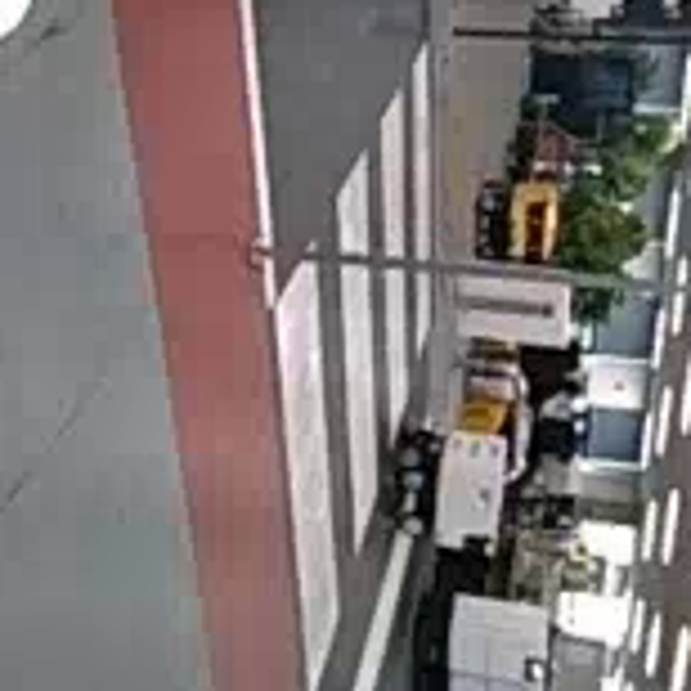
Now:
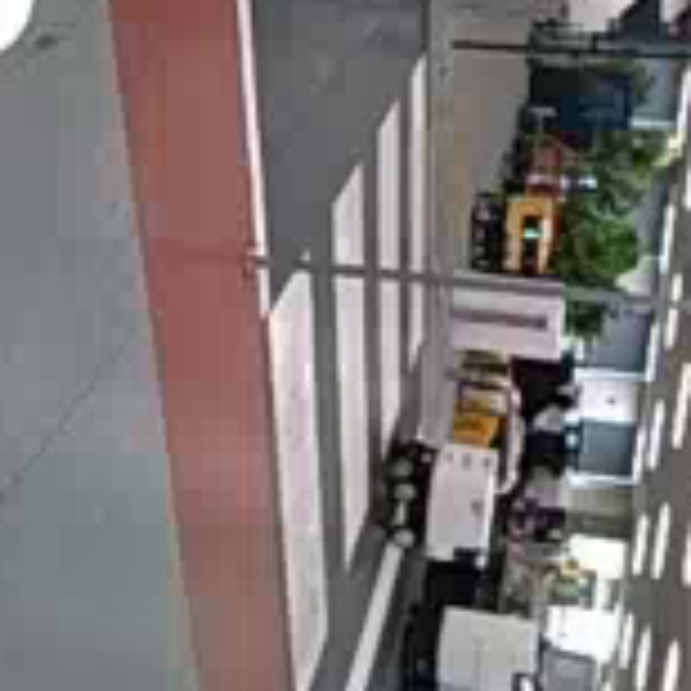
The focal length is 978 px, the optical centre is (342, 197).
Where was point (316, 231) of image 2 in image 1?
[321, 221]
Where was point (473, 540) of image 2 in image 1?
[482, 527]
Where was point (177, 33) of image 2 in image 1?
[178, 25]
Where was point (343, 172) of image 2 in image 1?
[347, 162]
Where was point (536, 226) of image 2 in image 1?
[540, 213]
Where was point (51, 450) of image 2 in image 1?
[59, 445]
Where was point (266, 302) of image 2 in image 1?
[272, 294]
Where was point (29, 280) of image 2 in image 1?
[33, 274]
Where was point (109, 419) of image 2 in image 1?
[117, 412]
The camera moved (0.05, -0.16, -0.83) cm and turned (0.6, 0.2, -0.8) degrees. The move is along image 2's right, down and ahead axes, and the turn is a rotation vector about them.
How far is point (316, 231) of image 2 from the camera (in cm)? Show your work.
Same point in image 1: (321, 221)
Lens distortion: small
With the camera's turn undone = (321, 221) rotated by (-0.6, -0.2, 0.8) degrees = (317, 231)
Disparity in x = 317 − 316 = 1 px, too small to triangulate
Depth ≈ 418.5 cm
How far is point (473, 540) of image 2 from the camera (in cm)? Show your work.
Same point in image 1: (482, 527)
Lens distortion: small
With the camera's turn undone = (482, 527) rotated by (-0.6, -0.2, 0.8) degrees = (474, 540)
Disparity in x = 474 − 473 = 1 px, too small to triangulate
Depth ≈ 637.3 cm
